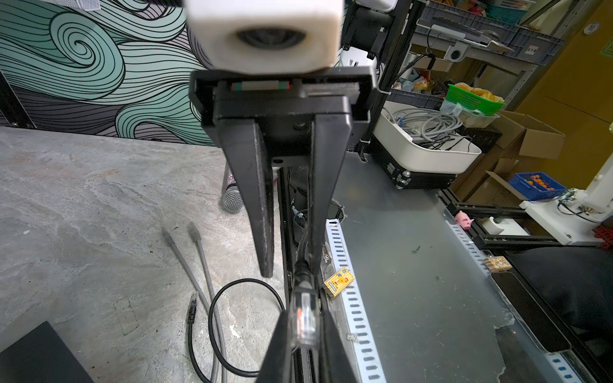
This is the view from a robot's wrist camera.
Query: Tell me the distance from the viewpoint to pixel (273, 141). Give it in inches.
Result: 4.8
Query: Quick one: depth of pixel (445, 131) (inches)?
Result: 26.1
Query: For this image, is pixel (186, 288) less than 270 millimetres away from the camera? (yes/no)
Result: no
